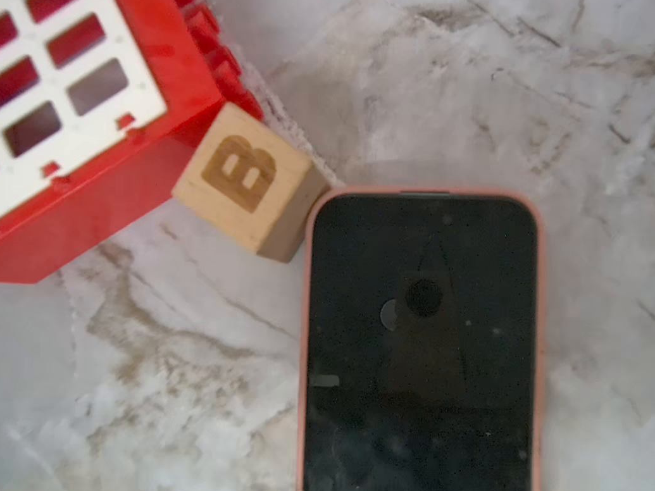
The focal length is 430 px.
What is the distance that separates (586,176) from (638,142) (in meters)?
0.020

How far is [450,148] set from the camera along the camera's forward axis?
14.2cm

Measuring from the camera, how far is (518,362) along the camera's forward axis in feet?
0.389

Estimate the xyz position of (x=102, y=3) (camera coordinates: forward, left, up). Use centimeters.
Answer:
(13.4, 6.0, 6.1)

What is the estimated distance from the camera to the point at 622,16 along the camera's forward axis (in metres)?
0.135

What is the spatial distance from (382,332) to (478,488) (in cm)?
5.2

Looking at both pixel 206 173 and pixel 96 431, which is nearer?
pixel 206 173

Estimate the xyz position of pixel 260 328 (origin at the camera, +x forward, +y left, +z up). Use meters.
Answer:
(0.148, 0.022, -0.027)

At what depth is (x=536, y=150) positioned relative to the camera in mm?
136

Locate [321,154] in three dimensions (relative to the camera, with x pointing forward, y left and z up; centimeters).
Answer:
(15.1, 0.1, 2.8)

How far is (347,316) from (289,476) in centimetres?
5.6

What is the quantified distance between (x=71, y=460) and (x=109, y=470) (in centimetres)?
1.4

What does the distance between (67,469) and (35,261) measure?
6.8cm

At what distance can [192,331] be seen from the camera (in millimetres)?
153

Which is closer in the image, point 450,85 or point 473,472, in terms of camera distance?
point 473,472

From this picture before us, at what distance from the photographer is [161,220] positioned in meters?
0.161

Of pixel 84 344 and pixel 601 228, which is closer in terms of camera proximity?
pixel 601 228

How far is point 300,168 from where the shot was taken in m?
0.120

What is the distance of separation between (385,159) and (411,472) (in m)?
0.095

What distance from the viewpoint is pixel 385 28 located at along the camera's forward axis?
0.497 feet

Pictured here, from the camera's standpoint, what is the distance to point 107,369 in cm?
15.8
